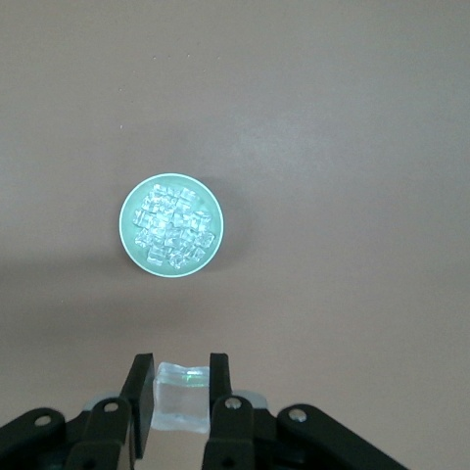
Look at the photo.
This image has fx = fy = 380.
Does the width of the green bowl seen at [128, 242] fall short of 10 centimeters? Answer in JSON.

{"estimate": false}

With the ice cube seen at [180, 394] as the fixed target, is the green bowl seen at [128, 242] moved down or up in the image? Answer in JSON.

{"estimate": "down"}

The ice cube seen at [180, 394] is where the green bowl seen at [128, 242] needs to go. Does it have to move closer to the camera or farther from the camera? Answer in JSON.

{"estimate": "closer"}

